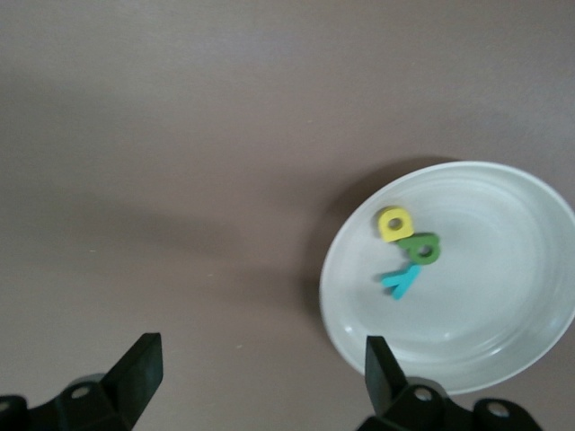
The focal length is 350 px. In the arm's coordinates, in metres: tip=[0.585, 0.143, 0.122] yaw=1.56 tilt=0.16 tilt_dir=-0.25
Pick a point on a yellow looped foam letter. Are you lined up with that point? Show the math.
Yellow looped foam letter: at (393, 224)
Spot straight below the gripper: (281, 247)
Offset right in the image ≈ 0.088 m
Offset up in the image ≈ 0.023 m
Image right, in the arm's axes = (cos(yaw), sin(yaw)) = (cos(1.56), sin(1.56)) = (0.011, 1.000)
Image up, in the arm's axes = (-sin(yaw), cos(yaw)) = (-1.000, 0.011)
Move = offset right * image right + offset up * image up = 0.088 * (0.011, 1.000) + 0.023 * (-1.000, 0.011) = (-0.022, 0.088) m
Target = tip + move = (0.585, 0.143) + (-0.022, 0.088) = (0.563, 0.231) m
Distance to move = sqrt((-0.022)^2 + 0.088^2) = 0.091 m
Lined up (within 0.02 m)? 0.091 >= 0.02, so no
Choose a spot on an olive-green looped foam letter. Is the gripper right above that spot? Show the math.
Olive-green looped foam letter: at (421, 247)
Spot straight below the gripper: (281, 247)
Offset right in the image ≈ 0.112 m
Offset up in the image ≈ 0.003 m
Image right, in the arm's axes = (cos(yaw), sin(yaw)) = (cos(1.56), sin(1.56)) = (0.011, 1.000)
Image up, in the arm's axes = (-sin(yaw), cos(yaw)) = (-1.000, 0.011)
Move = offset right * image right + offset up * image up = 0.112 * (0.011, 1.000) + 0.003 * (-1.000, 0.011) = (-0.002, 0.112) m
Target = tip + move = (0.585, 0.143) + (-0.002, 0.112) = (0.583, 0.255) m
Distance to move = sqrt((-0.002)^2 + 0.112^2) = 0.112 m
Lined up (within 0.02 m)? 0.112 >= 0.02, so no
